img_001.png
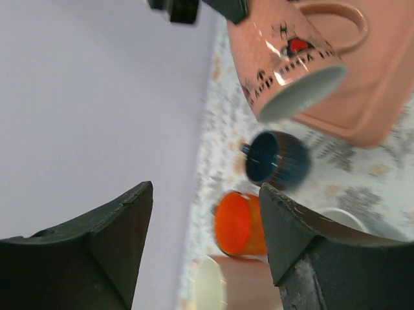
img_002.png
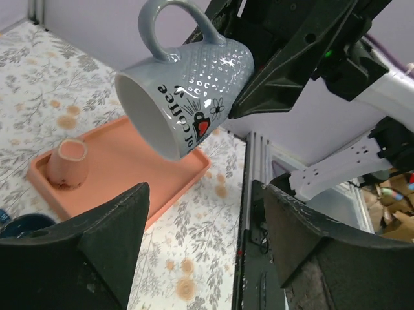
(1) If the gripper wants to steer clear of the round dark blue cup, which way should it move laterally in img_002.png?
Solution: Right.
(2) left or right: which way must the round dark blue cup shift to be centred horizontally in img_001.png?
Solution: Left.
